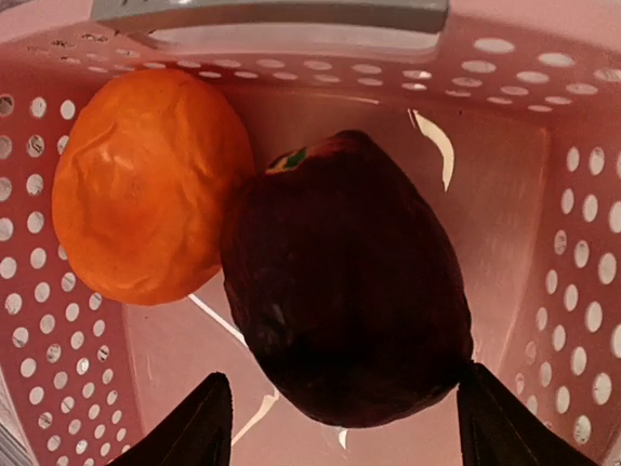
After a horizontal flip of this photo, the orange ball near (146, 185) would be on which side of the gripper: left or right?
right
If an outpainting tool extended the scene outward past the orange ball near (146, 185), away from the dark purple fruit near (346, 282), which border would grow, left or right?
left
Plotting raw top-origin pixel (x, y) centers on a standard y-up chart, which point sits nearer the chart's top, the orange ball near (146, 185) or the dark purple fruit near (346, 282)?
the dark purple fruit
